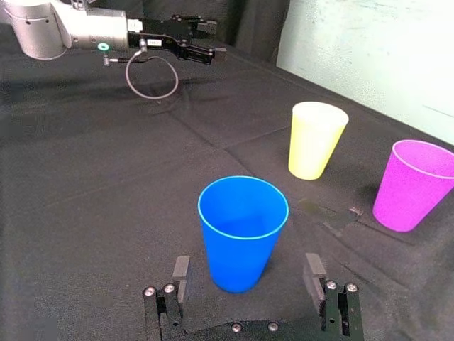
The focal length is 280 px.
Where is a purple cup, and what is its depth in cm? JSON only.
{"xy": [416, 183], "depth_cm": 25.1}
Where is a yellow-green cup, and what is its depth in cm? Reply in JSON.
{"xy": [317, 138], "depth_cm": 30.7}
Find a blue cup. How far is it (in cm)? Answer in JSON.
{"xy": [242, 231], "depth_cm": 25.1}
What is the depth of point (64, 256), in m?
0.248
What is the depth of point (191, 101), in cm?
52.0
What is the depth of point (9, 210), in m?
0.287
